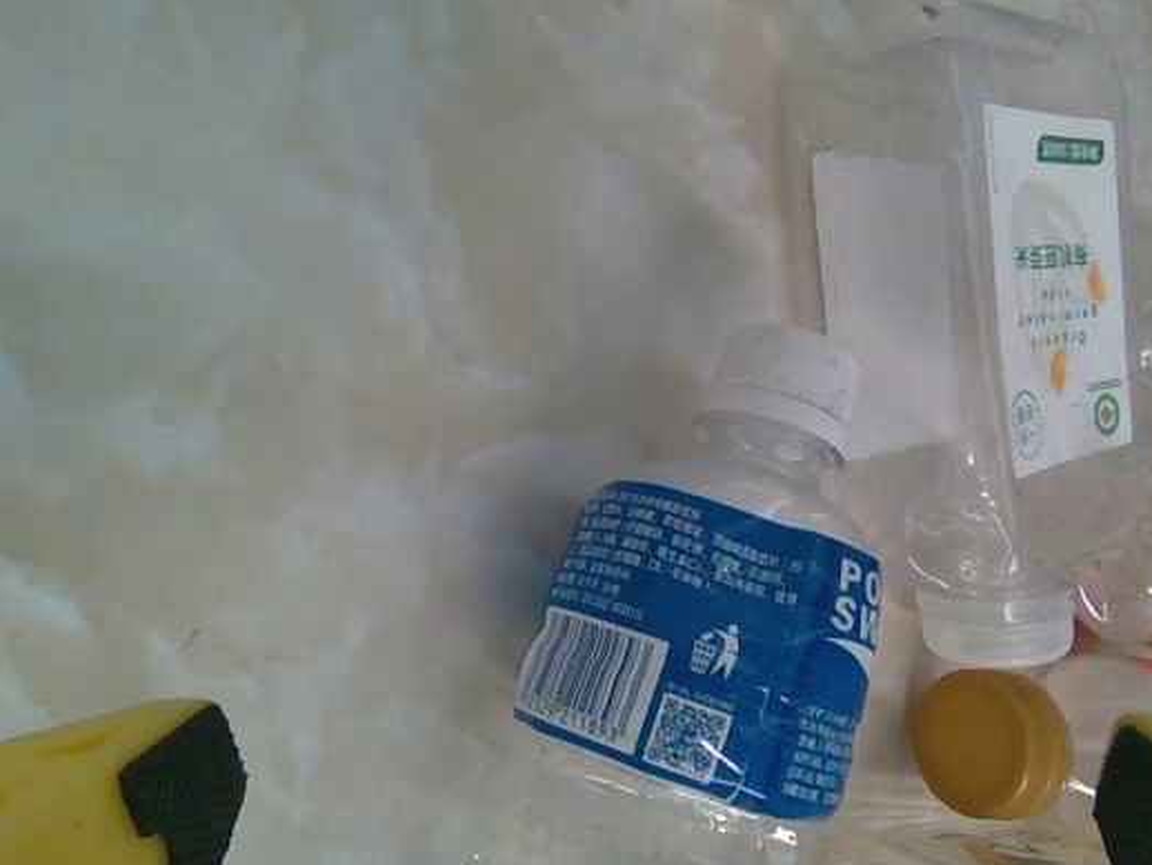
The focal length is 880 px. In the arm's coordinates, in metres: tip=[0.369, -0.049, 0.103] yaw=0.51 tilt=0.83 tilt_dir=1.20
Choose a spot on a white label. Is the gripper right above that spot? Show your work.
White label: at (879, 203)
Going straight down, the gripper lands at: (356, 628)
Error right in the picture ≈ 0.149 m
Error up in the picture ≈ 0.107 m
Picture right, in the arm's axes = (cos(yaw), sin(yaw)) = (cos(0.51), sin(0.51)) = (0.873, 0.488)
Picture up, in the arm's axes = (-sin(yaw), cos(yaw)) = (-0.488, 0.873)
Move = error right · picture right + error up · picture up = 0.149 · (0.873, 0.488) + 0.107 · (-0.488, 0.873) = (0.078, 0.166) m
New position = tip + move = (0.369, -0.049) + (0.078, 0.166) = (0.447, 0.117) m
Length of the move = √(0.078² + 0.166²) = 0.183 m
Lined up (within 0.02 m)? 0.183 ≥ 0.02, so no
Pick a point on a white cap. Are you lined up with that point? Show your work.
White cap: at (786, 374)
Going straight down, the gripper lands at: (356, 628)
Error right in the picture ≈ 0.069 m
Error up in the picture ≈ 0.049 m
Picture right, in the arm's axes = (cos(yaw), sin(yaw)) = (cos(0.51), sin(0.51)) = (0.873, 0.488)
Picture up, in the arm's axes = (-sin(yaw), cos(yaw)) = (-0.488, 0.873)
Move = error right · picture right + error up · picture up = 0.069 · (0.873, 0.488) + 0.049 · (-0.488, 0.873) = (0.036, 0.076) m
New position = tip + move = (0.369, -0.049) + (0.036, 0.076) = (0.405, 0.027) m
Length of the move = √(0.036² + 0.076²) = 0.084 m
Lined up (within 0.02 m)? 0.084 ≥ 0.02, so no
